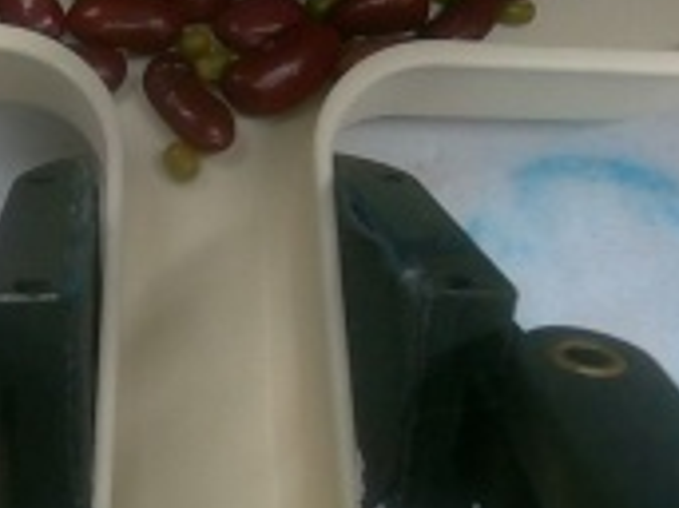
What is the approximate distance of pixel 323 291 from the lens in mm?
86

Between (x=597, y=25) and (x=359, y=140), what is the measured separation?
0.118ft

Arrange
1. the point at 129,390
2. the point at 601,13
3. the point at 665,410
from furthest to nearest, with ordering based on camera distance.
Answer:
1. the point at 601,13
2. the point at 129,390
3. the point at 665,410

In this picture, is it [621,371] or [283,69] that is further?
[283,69]

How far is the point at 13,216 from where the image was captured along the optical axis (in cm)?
7.4

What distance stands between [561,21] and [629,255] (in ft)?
0.110

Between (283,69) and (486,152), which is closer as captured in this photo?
(283,69)

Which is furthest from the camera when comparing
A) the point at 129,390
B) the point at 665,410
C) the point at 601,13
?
the point at 601,13

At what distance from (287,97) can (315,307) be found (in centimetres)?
3.0

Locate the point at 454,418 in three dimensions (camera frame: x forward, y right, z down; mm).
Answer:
(72, 9, 13)

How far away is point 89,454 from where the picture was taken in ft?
0.219

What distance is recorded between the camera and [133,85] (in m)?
0.107

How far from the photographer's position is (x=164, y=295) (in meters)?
0.097

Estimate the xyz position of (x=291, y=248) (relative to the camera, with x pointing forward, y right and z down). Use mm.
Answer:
(98, -6, -1)

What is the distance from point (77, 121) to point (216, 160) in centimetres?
1.8

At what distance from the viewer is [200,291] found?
98mm

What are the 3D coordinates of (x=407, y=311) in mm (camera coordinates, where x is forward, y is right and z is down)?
(70, 5, 5)

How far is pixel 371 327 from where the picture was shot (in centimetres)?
7.8

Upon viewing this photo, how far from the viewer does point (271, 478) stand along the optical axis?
0.091m

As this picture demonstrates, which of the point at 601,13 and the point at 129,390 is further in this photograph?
the point at 601,13

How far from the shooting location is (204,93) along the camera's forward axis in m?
0.105

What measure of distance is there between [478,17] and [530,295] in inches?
1.48
